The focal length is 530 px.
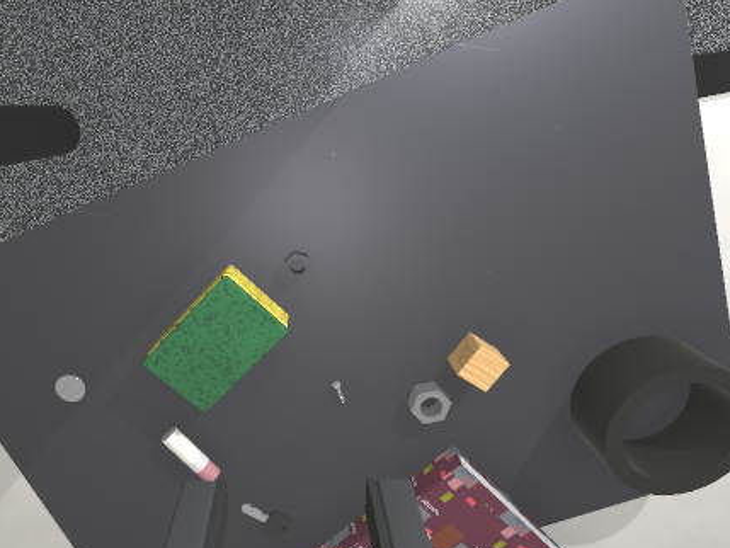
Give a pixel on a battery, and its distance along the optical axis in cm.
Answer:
(191, 455), 37.7 cm

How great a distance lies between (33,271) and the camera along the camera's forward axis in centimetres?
33.6

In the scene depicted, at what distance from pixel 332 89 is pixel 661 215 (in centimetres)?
73.4

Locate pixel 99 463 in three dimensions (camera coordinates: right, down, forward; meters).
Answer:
(-0.210, 0.150, 0.385)

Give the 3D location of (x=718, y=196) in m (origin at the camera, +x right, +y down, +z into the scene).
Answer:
(0.227, -0.049, 0.381)

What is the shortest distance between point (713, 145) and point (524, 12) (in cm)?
74.1

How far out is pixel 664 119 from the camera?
1.183ft

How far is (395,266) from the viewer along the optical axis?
0.367 meters

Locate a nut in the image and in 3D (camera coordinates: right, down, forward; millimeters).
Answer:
(296, 273), at (-47, 0, 353)

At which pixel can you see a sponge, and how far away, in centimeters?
(216, 339), 33.4 centimeters

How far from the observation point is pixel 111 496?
1.295ft

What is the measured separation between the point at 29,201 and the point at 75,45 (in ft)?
1.025

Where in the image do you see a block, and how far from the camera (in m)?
(477,361), 0.367 m

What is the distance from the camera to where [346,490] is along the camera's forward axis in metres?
0.418

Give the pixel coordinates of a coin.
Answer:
[70, 388]

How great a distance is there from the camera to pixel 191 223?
13.41 inches

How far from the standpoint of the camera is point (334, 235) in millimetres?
355

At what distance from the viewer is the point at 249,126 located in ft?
3.263

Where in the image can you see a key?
(269, 519)
